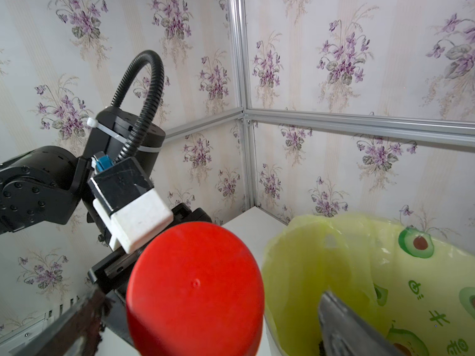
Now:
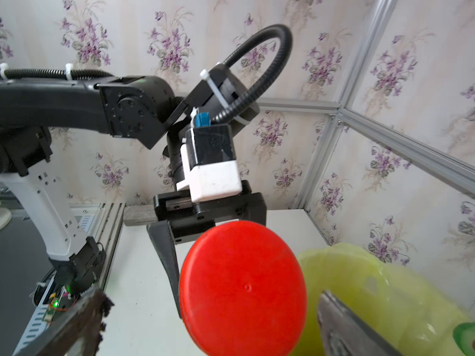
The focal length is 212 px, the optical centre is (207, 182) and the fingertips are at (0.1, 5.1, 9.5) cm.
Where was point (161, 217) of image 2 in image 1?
[106, 289]
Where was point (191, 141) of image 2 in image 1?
[96, 190]
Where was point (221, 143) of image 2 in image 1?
[131, 178]
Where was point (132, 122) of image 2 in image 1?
[30, 204]
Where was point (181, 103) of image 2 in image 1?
[80, 160]
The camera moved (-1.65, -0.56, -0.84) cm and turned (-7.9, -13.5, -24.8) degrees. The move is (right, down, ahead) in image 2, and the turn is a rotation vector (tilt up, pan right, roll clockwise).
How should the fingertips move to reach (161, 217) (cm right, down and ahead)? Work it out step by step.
Match in image 1: (106, 289)
Lens distortion: small, but non-square pixels can throw off triangulation
Depth ≈ 21.9 cm
Right of the camera ≈ -4.8 cm
Down from the camera ≈ 3.3 cm
From the fingertips = (right, down, depth) − fingertips = (-4.8, 3.3, 21.9) − (0.1, 5.1, 9.5) = (-4.9, -1.8, 12.4) cm
Is that point where the fingertips would close? no
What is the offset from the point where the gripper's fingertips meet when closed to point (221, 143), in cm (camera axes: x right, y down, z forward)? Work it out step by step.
Match in image 1: (131, 178)
Lens distortion: small
Without the rotation = (131, 178) rotated by (7.9, 13.5, 24.8) degrees = (196, 130)
Disparity in x = 196 − 221 = -25 px
Pixels from centre = 196 − 207 = -11 px
Depth = (focal length × move right − pixels from centre × move ahead) / disparity = (212 × (-1.65) − (-11) × (-0.84)) / (-25) = (-349.8 − 9.24) / (-25) = -359.04 / (-25) = 14.4 cm
Right of the camera ≈ 0.9 cm
Down from the camera ≈ -2.5 cm
From the fingertips = (right, down, depth) − fingertips = (0.9, -2.5, 14.4) − (0.1, 5.1, 9.5) = (0.8, -7.6, 4.9) cm
Is that point where the fingertips would close? no
